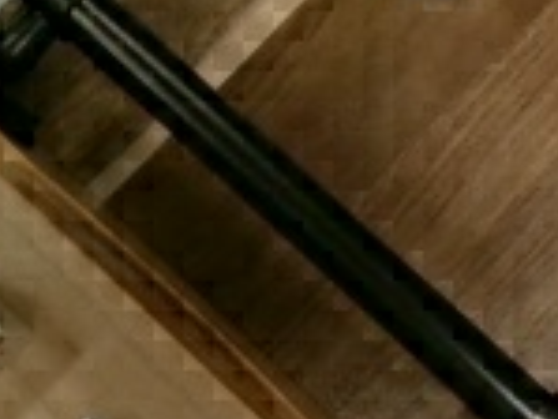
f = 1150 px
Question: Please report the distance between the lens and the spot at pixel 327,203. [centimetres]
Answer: 38.3

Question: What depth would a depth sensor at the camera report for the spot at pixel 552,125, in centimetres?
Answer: 44.4

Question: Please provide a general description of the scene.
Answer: A long, dark bar with a slight sheen runs diagonally across the view from the upper left to the lower right. Around it are brown surfaces with a wood-like appearance, including a lighter strip and an orange-brown edge at the lower left. The image is somewhat blurry and dimly lit.

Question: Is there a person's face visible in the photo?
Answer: No, there is not.

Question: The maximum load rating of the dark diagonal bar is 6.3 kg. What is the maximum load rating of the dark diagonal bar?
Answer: 6.3 kg

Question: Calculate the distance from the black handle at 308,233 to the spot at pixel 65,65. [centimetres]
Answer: 14.8

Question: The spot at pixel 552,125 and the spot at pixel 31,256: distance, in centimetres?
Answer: 20.6

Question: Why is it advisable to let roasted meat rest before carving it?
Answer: Resting allows the juices to redistribute, so that less liquid is lost when the meat is carved.

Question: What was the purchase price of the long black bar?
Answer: The purchase price of the bar cannot be determined from the photo.

